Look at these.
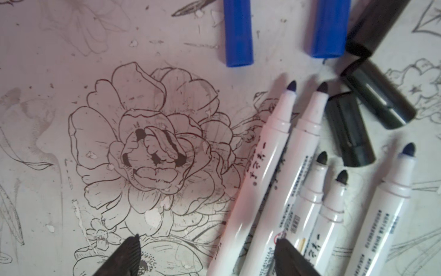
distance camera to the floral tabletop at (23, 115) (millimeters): 121
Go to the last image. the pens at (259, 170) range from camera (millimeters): 113
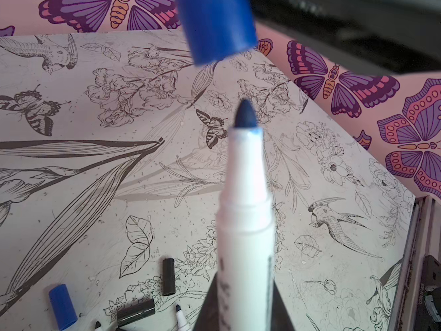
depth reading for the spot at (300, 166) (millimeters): 454
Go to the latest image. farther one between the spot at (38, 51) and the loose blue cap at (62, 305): spot at (38, 51)
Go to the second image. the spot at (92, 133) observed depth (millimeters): 344
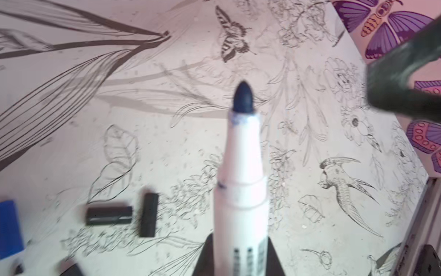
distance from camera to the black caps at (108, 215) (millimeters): 213
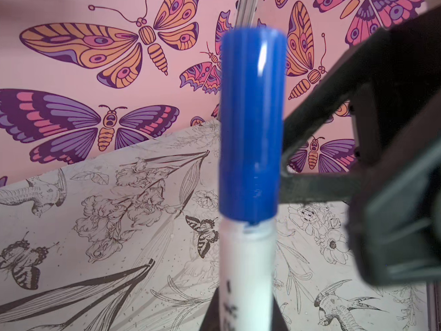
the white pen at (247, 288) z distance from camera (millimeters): 49
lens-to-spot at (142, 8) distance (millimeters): 467
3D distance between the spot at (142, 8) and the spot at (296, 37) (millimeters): 377
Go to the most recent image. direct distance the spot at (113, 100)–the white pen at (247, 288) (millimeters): 544
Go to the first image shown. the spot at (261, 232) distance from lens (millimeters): 120
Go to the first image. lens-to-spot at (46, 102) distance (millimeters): 119
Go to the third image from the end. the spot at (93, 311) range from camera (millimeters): 239
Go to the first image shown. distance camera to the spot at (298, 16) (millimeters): 103
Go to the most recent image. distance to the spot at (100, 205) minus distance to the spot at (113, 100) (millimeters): -84
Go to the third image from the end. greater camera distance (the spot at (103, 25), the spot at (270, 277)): spot at (103, 25)
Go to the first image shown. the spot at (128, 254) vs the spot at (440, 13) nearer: spot at (128, 254)
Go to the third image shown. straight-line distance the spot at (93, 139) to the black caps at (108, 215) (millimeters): 65
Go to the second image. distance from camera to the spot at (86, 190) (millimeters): 298
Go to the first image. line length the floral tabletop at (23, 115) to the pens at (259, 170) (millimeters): 152
